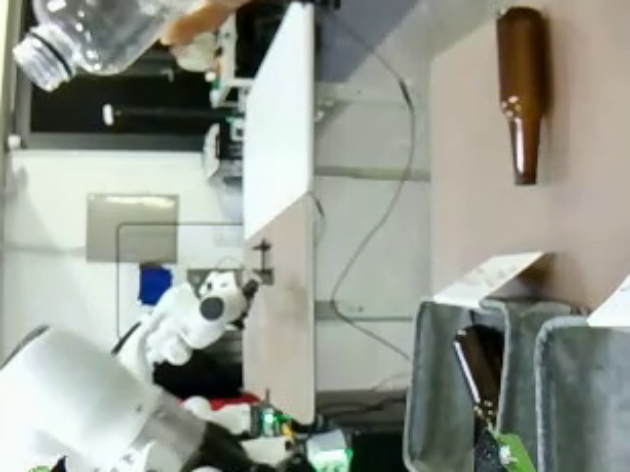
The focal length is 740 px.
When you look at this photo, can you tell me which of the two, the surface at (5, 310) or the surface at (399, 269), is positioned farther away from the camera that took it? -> surface at (5, 310)
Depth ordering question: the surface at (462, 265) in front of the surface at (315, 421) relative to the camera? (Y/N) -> Y
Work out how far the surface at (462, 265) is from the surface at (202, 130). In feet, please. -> 15.9
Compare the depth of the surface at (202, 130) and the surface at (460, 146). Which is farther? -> surface at (202, 130)
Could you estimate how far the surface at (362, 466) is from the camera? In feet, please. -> 6.3
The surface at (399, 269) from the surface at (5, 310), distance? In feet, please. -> 11.9
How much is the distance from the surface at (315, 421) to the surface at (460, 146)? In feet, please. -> 3.9
